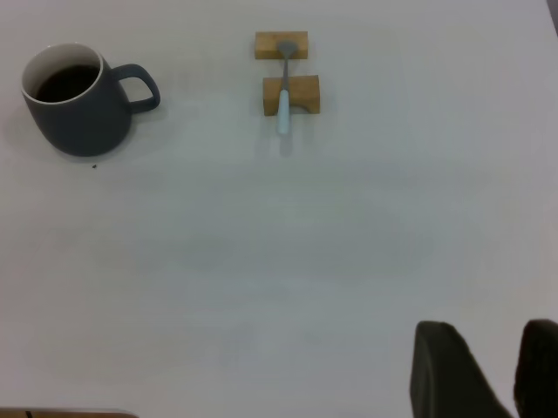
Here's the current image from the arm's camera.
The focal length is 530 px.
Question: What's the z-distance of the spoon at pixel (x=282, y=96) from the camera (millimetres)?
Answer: 539 mm.

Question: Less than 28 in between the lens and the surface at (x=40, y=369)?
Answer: Yes.

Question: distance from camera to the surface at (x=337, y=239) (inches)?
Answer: 20.0 in.

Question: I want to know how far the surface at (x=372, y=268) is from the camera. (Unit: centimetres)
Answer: 49.2 cm.

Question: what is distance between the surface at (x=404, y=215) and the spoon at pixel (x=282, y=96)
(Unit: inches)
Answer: 6.7 in.

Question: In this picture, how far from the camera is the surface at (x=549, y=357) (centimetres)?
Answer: 11.4 cm.

